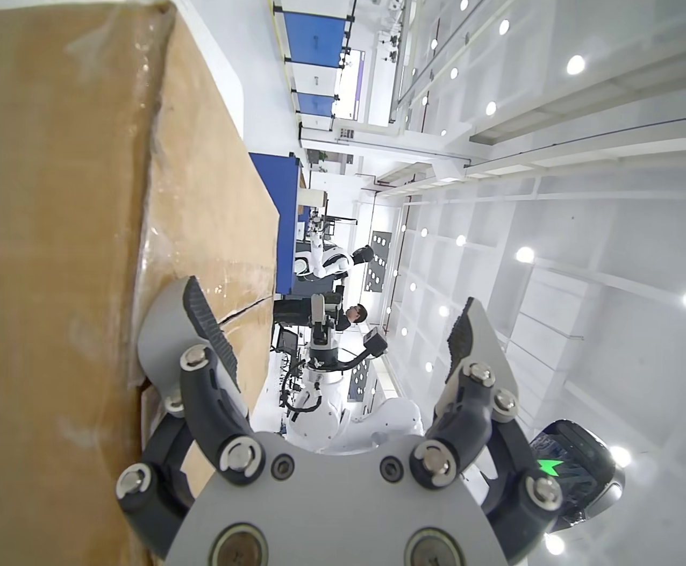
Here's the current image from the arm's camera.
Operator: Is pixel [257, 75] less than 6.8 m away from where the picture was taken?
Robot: yep
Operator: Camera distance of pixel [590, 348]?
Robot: about 4.98 m
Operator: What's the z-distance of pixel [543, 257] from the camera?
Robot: about 5.98 m
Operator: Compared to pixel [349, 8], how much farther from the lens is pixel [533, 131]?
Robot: about 2.96 m
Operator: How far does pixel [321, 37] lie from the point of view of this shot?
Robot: about 3.51 m
